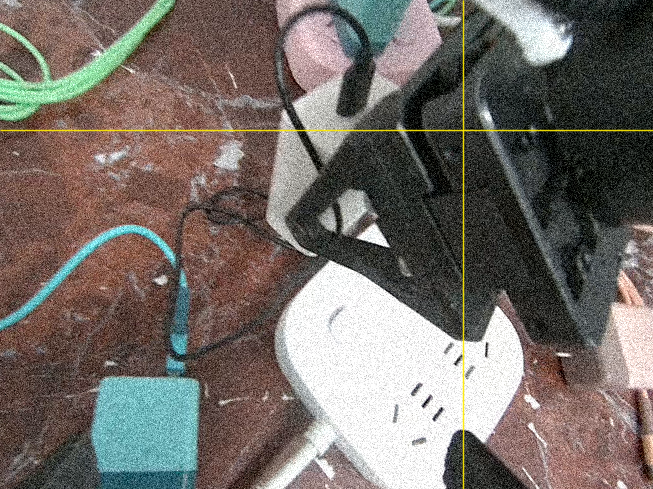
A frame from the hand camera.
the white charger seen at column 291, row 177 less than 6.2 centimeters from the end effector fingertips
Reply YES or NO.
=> NO
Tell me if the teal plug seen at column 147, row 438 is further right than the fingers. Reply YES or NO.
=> NO
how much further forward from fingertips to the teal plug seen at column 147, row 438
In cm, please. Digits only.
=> 5
